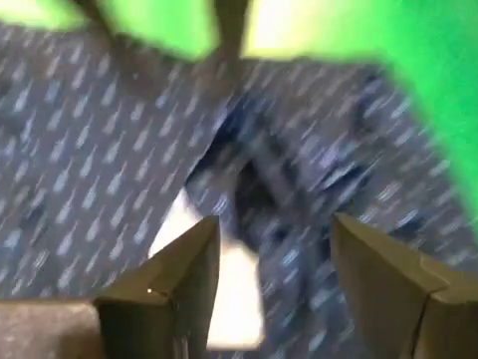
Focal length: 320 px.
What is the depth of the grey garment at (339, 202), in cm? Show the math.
Physical span: about 13.5 cm
Endpoints: (226, 226), (449, 180)
Apparent span = sqrt((449 - 226)^2 + (226 - 180)^2) = 228 px
Depth = focal length * physical span / apparent span = 320 * 13.5 / 228 = 18.9 cm
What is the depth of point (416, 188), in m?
0.19
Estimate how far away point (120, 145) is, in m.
0.21
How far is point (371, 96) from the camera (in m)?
0.21
